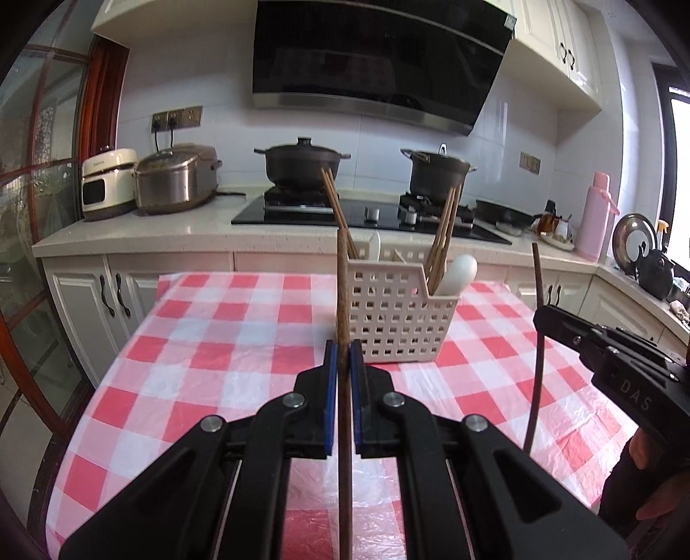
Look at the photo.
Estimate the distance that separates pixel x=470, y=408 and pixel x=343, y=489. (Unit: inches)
9.8
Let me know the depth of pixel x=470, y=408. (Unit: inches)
10.8
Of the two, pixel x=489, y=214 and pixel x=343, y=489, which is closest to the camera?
pixel x=343, y=489
